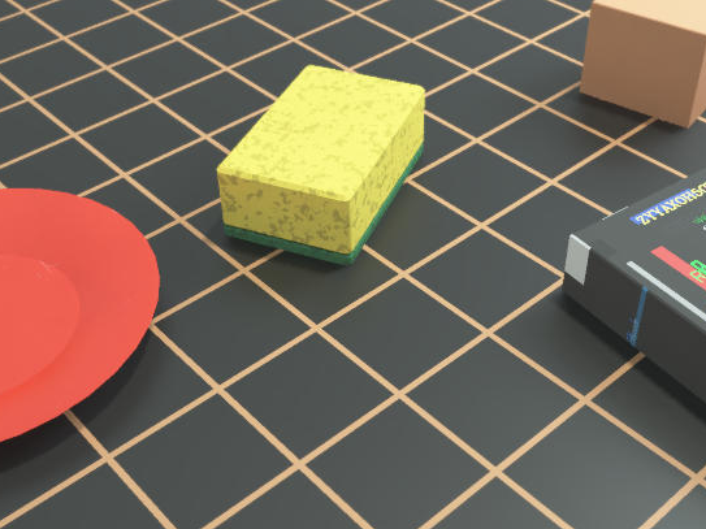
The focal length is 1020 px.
Operator: Does the spot at (113,285) lie farther from the camera than the block at (661,46)?
A. No
B. Yes
Robot: A
Operator: Which of these two is further from the camera: the spot at (55,241), the spot at (337,20)?
A. the spot at (337,20)
B. the spot at (55,241)
Robot: A
Operator: In this picture, how far from the camera is the spot at (13,207)?
A. 48.6 centimeters
B. 89.0 centimeters
Robot: A
Operator: need distance the block at (661,46) to the spot at (397,120)
A. 15.2 centimeters
B. 21.4 centimeters
Robot: A
Operator: what depth is the spot at (350,77) at
A. 23.6 centimeters
B. 51.9 centimeters
C. 10.8 centimeters
Robot: B
